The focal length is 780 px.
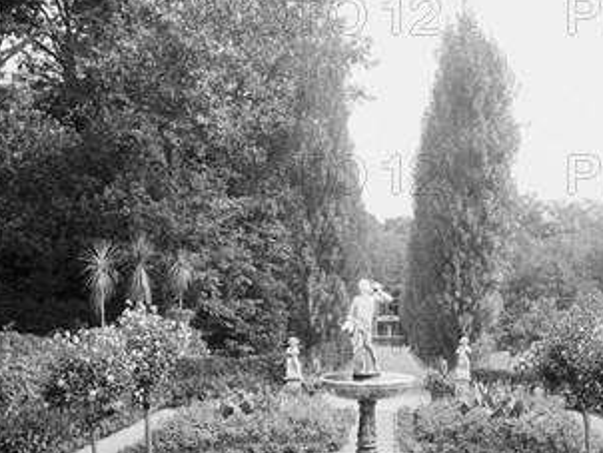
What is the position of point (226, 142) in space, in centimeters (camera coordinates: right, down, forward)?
(-234, -263, 2524)

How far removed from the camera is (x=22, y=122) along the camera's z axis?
27856 mm

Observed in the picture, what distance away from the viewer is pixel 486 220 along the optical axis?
26299mm

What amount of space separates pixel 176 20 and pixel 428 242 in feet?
35.8

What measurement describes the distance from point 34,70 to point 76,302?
8.64m

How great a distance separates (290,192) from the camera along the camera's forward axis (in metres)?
28.0

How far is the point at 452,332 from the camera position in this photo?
2611 centimetres

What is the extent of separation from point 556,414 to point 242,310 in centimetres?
1276

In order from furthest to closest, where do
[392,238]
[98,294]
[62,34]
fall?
[392,238] > [62,34] > [98,294]

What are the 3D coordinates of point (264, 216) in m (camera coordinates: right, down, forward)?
(-1.27, -0.32, 27.58)

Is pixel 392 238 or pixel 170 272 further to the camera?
pixel 392 238

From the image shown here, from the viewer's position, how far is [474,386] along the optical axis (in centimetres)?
1950

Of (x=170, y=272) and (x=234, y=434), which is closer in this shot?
(x=234, y=434)

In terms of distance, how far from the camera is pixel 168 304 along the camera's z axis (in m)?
25.8

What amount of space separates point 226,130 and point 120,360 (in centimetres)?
1346

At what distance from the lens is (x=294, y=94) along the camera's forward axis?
91.3 feet

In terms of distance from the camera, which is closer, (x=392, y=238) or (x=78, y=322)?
(x=78, y=322)

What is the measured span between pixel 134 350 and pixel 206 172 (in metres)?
13.8

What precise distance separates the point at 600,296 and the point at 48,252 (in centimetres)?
2058

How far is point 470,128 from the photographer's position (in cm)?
2660

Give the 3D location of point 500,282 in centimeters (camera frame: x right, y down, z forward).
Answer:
(682, 192, 2620)

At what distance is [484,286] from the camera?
26.1 meters

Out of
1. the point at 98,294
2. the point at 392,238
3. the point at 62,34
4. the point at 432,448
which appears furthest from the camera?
the point at 392,238
